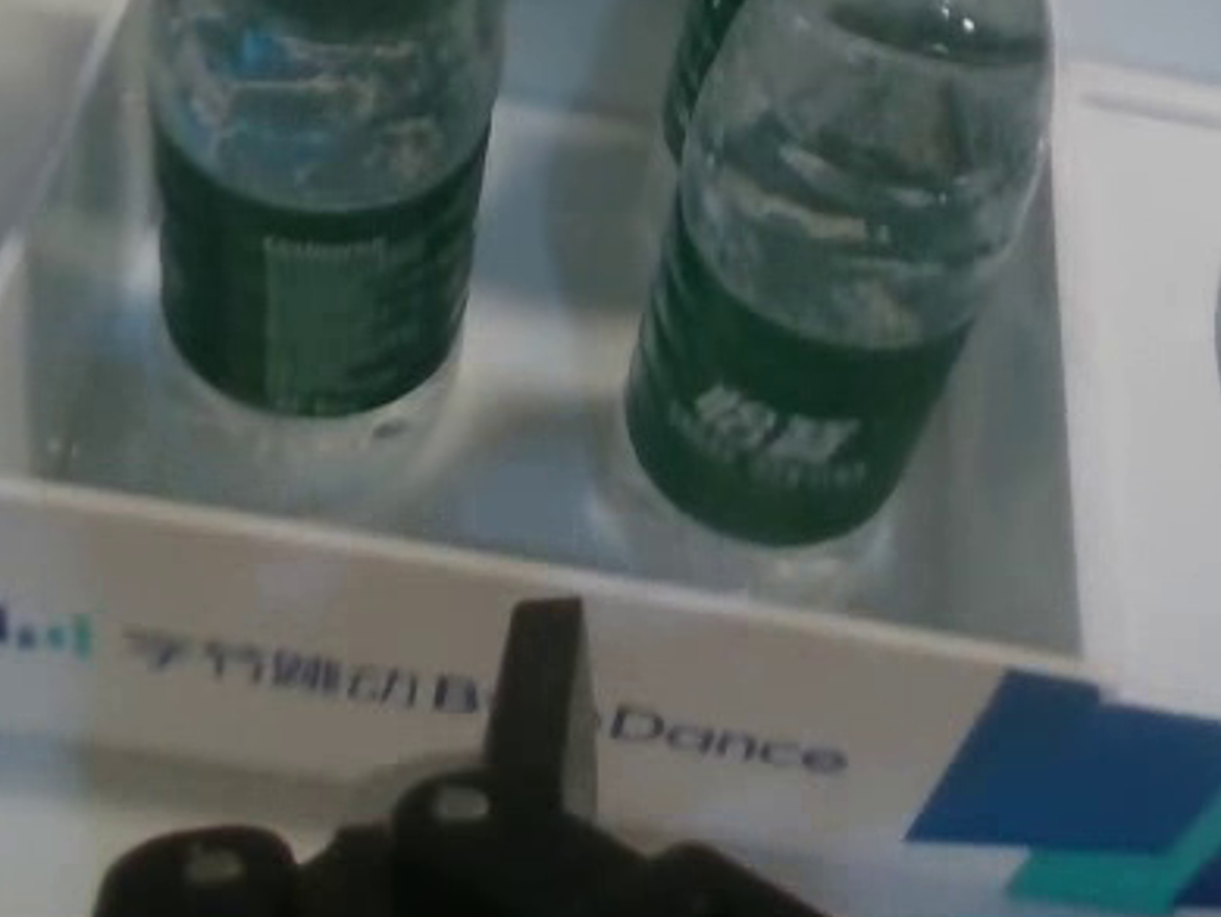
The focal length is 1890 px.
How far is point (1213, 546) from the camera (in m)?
0.341
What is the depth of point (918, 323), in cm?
32.4
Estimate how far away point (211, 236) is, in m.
0.330
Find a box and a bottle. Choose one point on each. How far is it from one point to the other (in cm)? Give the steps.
Box: pixel (1138, 690), depth ≈ 31.9 cm
Bottle: pixel (868, 139), depth ≈ 30.0 cm
Offset in the image plane ≈ 10.3 cm
Depth offset = 31.9 − 30.0 = 1.9 cm
Total distance = √(offset in the image plane² + depth offset²) = √(10.3² + 1.9²) = 10.5 cm
